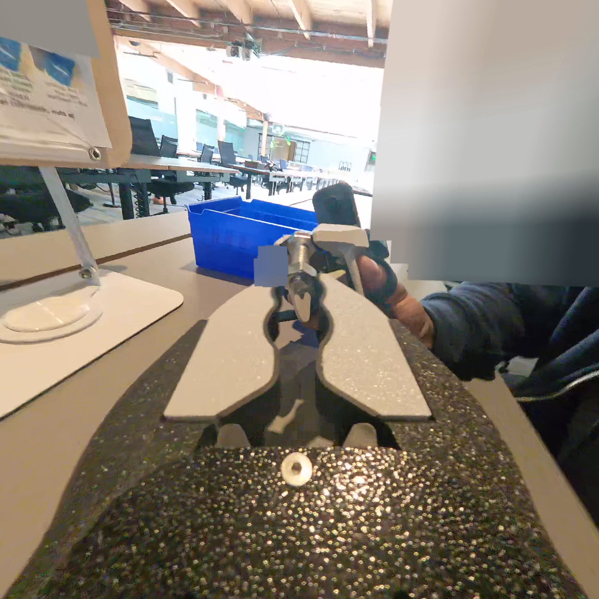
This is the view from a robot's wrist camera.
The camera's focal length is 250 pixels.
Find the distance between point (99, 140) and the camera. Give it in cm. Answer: about 29.2 centimeters
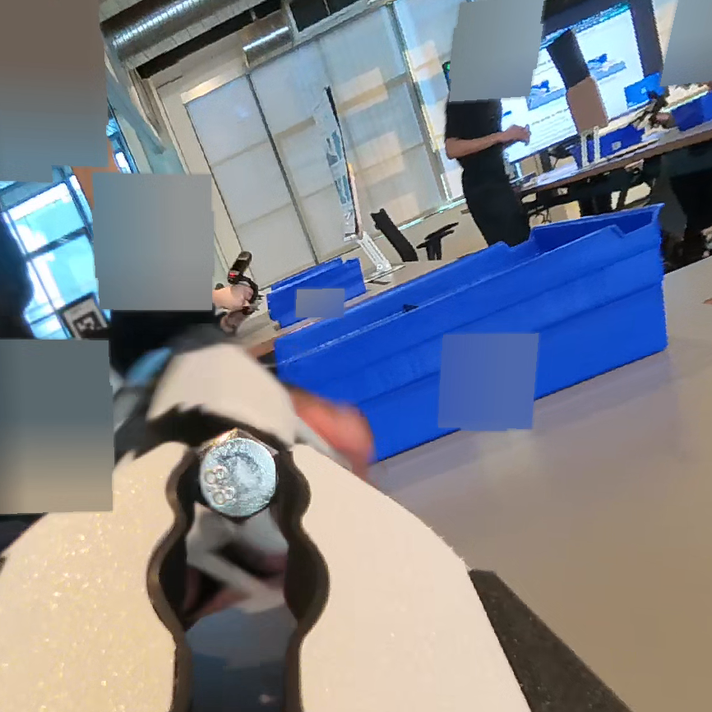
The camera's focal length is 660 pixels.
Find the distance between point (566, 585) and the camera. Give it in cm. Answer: about 28.8 centimeters
